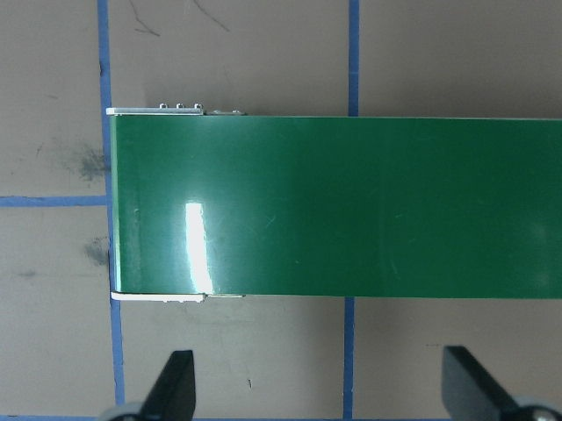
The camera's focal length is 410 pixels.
the brown table at (53, 105) or the long green belt at (338, 206) in front: the long green belt
distance the long green belt at (338, 206) to the point at (136, 211): 6.7 inches
viewer distance to the point at (28, 118): 15.8 inches
how much farther the point at (46, 89) is than the point at (265, 128): 2.5 inches
closer: the point at (451, 407) or the point at (136, 211): the point at (451, 407)
